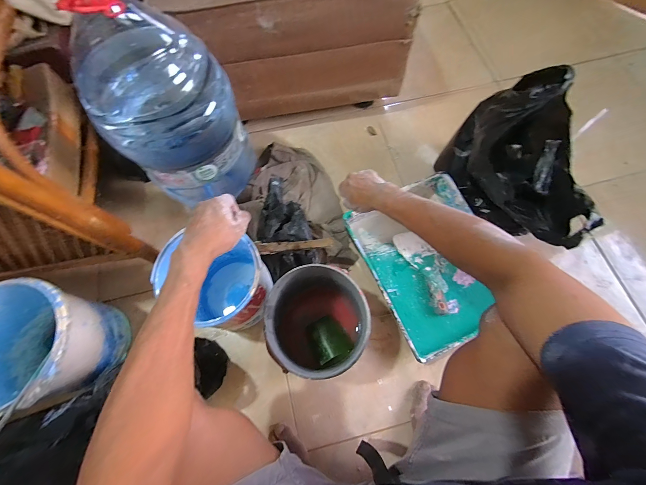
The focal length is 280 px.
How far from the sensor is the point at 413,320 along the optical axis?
0.609 m

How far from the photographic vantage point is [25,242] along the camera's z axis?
17.44 inches

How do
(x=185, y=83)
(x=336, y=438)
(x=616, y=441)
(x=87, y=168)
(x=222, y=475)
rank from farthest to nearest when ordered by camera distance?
(x=87, y=168) > (x=336, y=438) > (x=185, y=83) > (x=222, y=475) > (x=616, y=441)

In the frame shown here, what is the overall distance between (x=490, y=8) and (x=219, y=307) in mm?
1261

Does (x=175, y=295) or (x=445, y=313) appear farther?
(x=445, y=313)

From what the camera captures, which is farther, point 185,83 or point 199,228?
point 185,83

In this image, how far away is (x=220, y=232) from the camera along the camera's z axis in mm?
353

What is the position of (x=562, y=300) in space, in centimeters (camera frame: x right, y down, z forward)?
(20.8, 5.0, 24.2)

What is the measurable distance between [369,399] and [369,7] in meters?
0.792

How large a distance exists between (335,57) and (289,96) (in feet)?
0.476

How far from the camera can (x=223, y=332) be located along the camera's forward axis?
2.047 ft

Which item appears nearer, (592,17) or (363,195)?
(363,195)

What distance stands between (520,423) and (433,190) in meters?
0.560

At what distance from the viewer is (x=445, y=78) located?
85.7 centimetres

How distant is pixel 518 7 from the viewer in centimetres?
90.4

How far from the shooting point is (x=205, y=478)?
0.265 meters

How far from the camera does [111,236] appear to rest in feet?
1.578

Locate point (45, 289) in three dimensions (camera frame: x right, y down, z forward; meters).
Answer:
(-0.466, 0.079, 0.466)

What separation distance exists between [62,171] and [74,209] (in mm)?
232

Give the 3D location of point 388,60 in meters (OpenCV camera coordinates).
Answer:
(0.157, -0.434, 0.664)

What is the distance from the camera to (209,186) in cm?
77.5

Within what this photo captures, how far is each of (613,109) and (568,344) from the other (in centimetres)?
115.8

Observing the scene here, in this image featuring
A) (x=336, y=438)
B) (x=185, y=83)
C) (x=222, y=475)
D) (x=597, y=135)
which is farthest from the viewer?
(x=597, y=135)
